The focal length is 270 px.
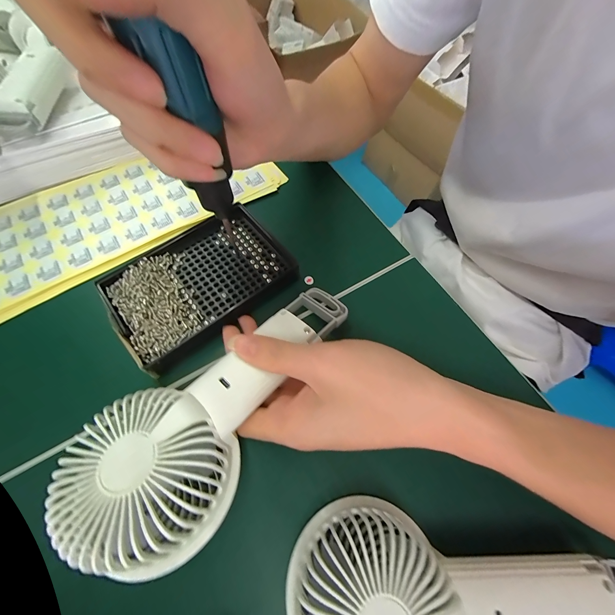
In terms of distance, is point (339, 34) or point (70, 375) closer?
point (70, 375)

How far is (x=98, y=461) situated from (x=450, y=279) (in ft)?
1.18

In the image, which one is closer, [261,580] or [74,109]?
[261,580]

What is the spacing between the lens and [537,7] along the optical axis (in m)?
0.17

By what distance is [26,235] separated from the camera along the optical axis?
0.26 metres

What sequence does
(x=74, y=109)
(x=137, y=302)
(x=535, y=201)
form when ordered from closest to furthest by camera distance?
(x=137, y=302)
(x=535, y=201)
(x=74, y=109)

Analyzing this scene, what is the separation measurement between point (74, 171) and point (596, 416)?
5.022 feet

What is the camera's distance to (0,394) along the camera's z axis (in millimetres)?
233

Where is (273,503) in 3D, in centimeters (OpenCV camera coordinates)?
(-2.3, 13.3, 18.6)

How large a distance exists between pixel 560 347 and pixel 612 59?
0.922 feet

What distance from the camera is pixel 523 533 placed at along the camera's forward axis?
0.17 metres

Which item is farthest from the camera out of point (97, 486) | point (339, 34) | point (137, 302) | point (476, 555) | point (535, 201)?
point (339, 34)

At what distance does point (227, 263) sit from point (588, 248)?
292mm

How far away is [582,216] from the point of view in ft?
0.68

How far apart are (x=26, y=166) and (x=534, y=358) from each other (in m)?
0.58

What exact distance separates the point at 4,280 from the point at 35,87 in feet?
0.59

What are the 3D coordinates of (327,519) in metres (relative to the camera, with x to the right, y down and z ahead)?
(0.012, 0.131, 0.170)

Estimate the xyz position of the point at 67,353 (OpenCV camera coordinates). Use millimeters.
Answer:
(-228, 43, 261)

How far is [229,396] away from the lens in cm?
16.2

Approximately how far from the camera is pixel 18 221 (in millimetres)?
264

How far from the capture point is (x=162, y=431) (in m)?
0.14

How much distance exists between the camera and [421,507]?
185mm

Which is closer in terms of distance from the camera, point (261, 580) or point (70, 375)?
point (261, 580)
